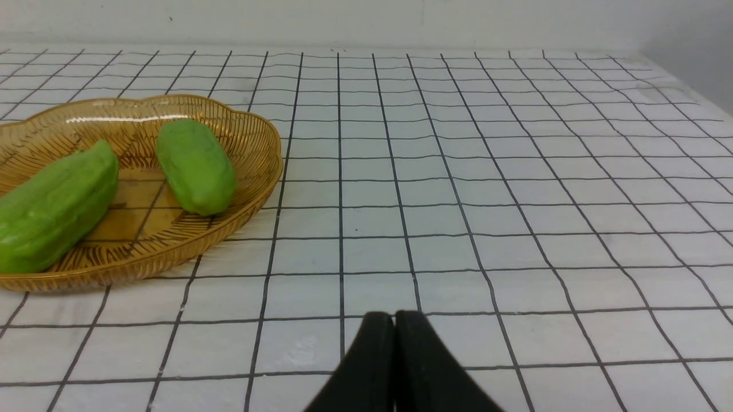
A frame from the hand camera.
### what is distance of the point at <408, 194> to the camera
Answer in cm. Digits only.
43.7

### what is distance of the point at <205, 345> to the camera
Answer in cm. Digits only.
29.8

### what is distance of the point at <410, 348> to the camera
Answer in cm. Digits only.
9.6

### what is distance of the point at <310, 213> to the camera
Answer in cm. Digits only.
41.0

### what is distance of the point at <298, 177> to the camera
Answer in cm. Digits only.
45.4

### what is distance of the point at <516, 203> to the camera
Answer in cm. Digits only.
43.2

